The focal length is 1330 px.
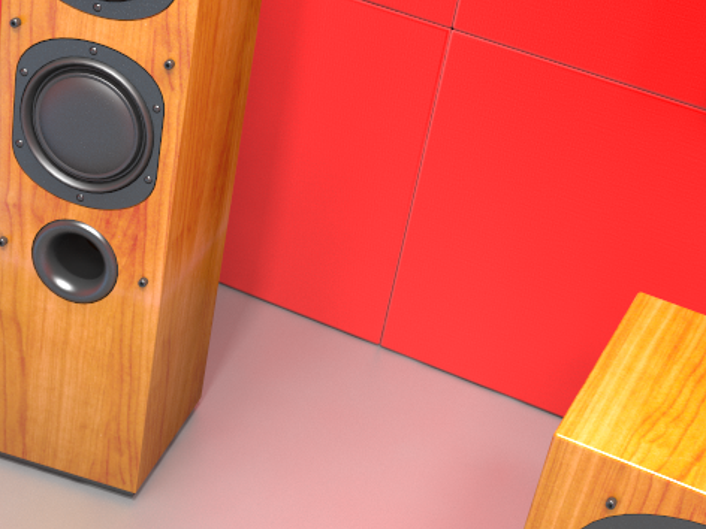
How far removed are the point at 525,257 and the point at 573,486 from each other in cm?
66

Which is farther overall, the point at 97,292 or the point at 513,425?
the point at 513,425

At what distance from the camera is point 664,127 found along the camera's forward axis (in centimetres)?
170

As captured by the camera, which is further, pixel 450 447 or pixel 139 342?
pixel 450 447

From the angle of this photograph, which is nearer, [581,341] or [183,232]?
[183,232]

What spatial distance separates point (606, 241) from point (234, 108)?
1.84 ft

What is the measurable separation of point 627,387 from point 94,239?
582 millimetres

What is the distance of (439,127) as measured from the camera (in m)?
1.83

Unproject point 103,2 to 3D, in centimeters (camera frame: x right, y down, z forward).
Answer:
(-24, -26, 132)

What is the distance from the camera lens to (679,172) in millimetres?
1709

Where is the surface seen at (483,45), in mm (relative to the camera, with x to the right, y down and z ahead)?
(173, -288, 1756)

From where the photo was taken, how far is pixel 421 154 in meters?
1.85

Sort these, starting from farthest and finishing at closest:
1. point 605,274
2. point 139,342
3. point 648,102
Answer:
1. point 605,274
2. point 648,102
3. point 139,342

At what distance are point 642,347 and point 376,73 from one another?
63 centimetres

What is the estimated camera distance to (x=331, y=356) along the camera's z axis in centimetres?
195

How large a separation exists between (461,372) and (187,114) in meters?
0.75

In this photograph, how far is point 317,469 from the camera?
170 cm

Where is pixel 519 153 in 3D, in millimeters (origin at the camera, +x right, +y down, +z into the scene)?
(225, -150, 1791)

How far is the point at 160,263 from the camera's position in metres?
1.43

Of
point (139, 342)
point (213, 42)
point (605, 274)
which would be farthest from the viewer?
point (605, 274)

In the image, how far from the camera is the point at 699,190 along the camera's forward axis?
5.60 feet

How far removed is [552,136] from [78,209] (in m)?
0.66

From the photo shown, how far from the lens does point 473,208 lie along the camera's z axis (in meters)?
1.85
